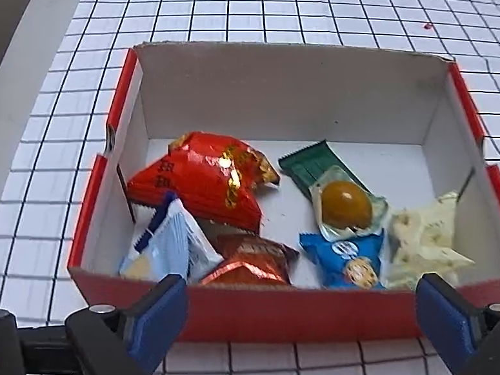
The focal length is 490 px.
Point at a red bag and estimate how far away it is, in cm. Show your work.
Location: (212, 172)
Edges: (194, 215), (214, 134)
Apparent size = sqrt((214 - 194)**2 + (215 - 134)**2) = 83 px
Real size ~ 6.5 cm
Distance = focal length * real size / apparent size = 490 * 6.5 / 83 = 38.4 cm
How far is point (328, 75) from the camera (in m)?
0.419
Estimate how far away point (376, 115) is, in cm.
45.4
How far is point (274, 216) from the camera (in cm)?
41.4
